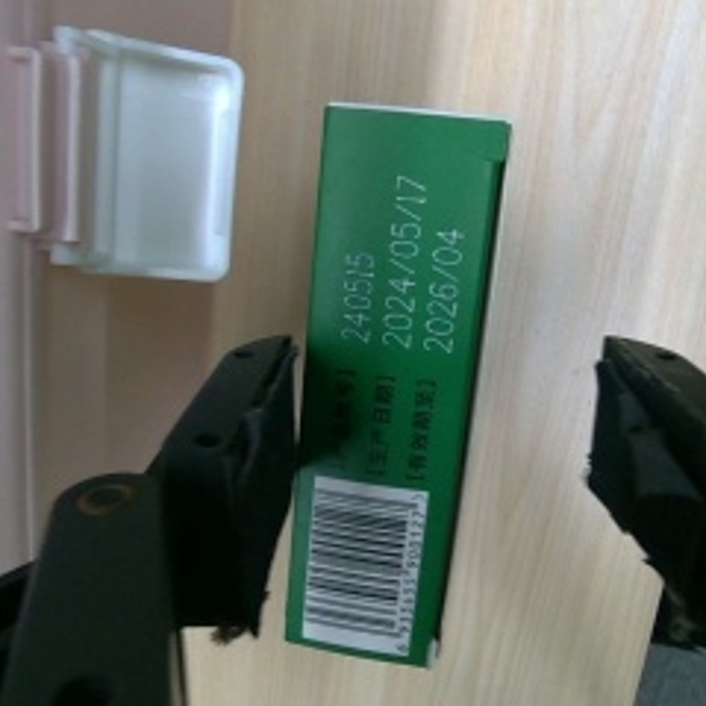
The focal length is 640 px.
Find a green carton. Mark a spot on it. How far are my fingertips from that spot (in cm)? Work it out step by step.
Where the fingertips would meet: pixel (448, 389), depth ≈ 11.2 cm
Green carton: pixel (410, 160), depth ≈ 7.8 cm
Ahead = object depth − fingertip depth = 7.8 − 11.2 = -3.4 cm
Right of the fingertips ≈ -0.8 cm
Down from the fingertips ≈ -3.0 cm
Distance = √(ahead² + right² + down²) = √((-3.4)² + (-0.8)² + (-3.0)²) = 4.6 cm
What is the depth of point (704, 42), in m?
0.21
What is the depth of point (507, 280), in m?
0.23
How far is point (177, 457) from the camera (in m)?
0.07
